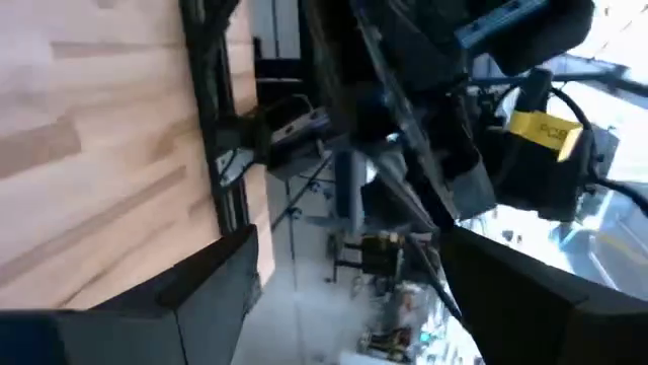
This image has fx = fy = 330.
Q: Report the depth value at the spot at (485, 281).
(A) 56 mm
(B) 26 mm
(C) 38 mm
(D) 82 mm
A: D
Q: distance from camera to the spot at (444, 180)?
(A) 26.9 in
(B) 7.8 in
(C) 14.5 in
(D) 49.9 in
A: B
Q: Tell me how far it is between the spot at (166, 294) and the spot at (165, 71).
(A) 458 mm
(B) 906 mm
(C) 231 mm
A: A
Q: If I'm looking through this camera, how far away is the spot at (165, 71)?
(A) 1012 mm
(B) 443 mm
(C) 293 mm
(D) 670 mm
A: B
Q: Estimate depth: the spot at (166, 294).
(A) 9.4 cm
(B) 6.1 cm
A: B
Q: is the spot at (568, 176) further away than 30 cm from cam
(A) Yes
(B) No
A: B
